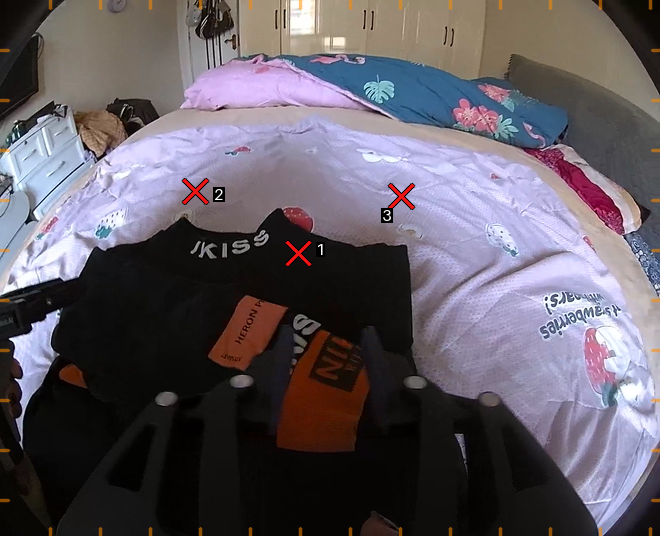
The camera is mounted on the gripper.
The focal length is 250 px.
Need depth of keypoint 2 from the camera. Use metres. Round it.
0.35
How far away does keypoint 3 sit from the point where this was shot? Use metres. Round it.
0.35
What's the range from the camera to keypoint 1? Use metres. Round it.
0.25
